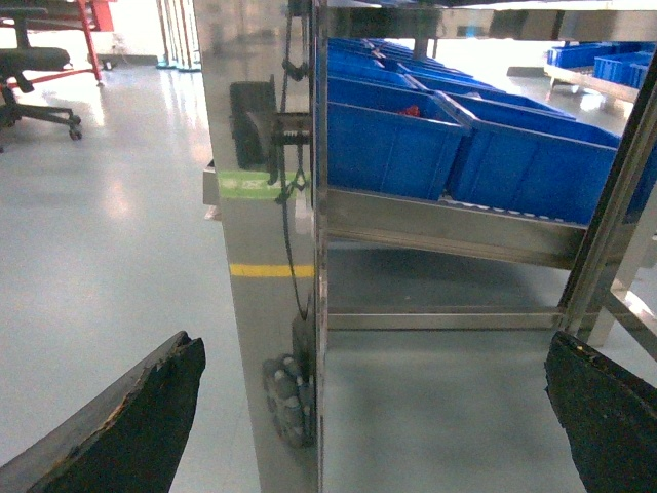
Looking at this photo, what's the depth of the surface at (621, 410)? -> 7.7 centimetres
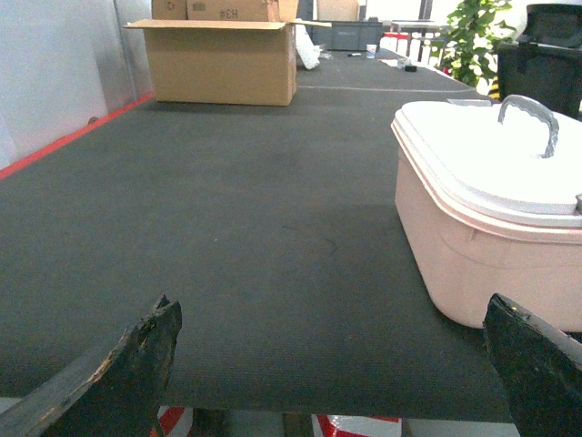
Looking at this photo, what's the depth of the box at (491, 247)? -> 29.9 centimetres
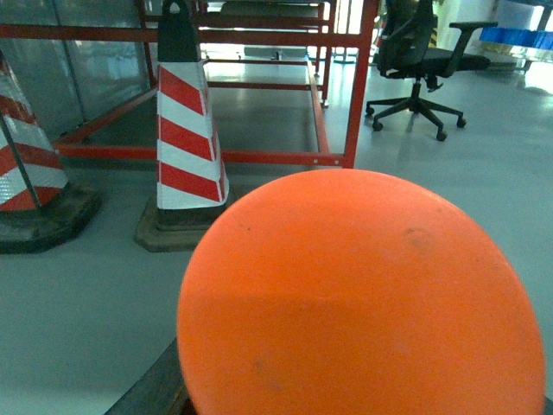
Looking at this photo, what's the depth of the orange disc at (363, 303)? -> 6.4 centimetres
